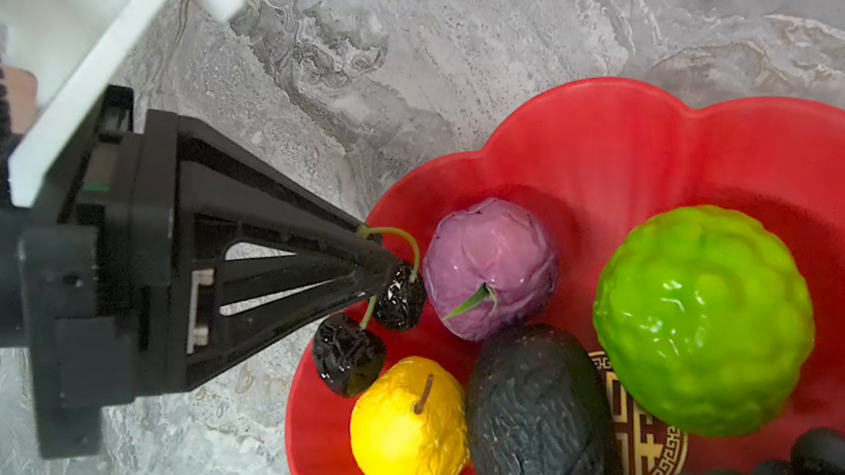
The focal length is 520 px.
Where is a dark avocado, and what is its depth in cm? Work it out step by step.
Location: (543, 447)
Endpoints: (475, 469), (615, 440)
Size in pixels = √((615 - 475)² + (469 - 440)²) = 143 px
True size ≈ 5.1 cm
Depth = focal length · true size / size in pixels = 520 · 5.1 / 143 = 18.5 cm
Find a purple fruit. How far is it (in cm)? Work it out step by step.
Location: (491, 266)
Endpoints: (429, 293), (551, 238)
Size in pixels = √((551 - 429)² + (293 - 238)²) = 134 px
True size ≈ 5.4 cm
Depth = focal length · true size / size in pixels = 520 · 5.4 / 134 = 21.0 cm
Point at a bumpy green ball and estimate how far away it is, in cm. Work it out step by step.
Location: (703, 311)
Endpoints: (650, 412), (760, 224)
Size in pixels = √((760 - 650)² + (412 - 224)²) = 218 px
True size ≈ 6.7 cm
Depth = focal length · true size / size in pixels = 520 · 6.7 / 218 = 16.0 cm
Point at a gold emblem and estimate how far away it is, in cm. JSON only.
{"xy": [651, 444], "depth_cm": 20.9}
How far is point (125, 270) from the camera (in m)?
0.12
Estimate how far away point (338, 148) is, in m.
0.34
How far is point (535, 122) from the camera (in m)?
0.23
